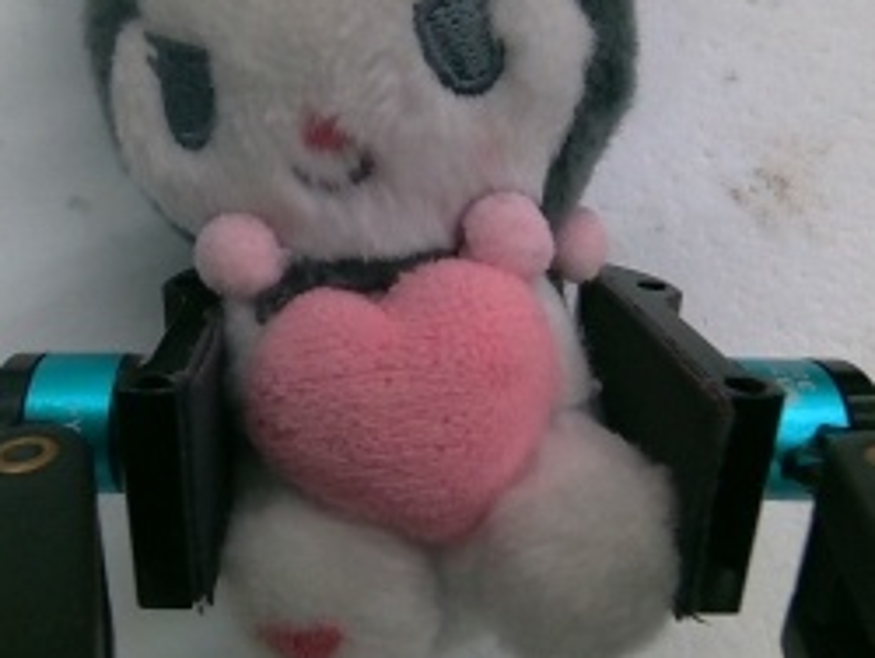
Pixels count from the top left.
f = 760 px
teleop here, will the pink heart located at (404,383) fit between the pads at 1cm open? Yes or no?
No
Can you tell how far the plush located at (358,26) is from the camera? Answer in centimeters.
6.8cm
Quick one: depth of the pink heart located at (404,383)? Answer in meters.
0.061m
